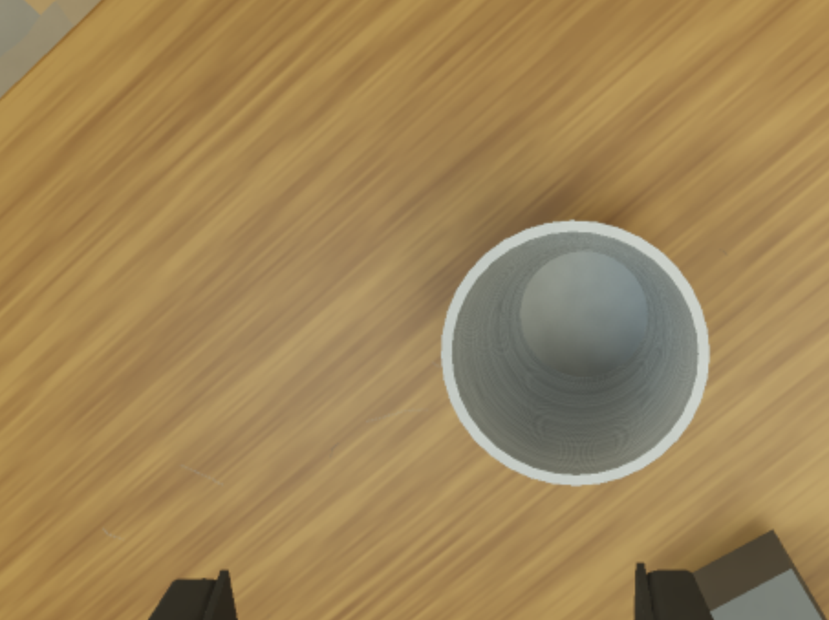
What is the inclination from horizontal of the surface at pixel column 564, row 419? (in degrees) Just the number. 84
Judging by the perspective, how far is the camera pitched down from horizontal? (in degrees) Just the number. 78
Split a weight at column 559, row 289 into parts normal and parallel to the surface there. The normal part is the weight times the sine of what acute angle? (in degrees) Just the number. 90
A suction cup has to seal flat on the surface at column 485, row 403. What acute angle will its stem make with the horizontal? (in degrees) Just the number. 6
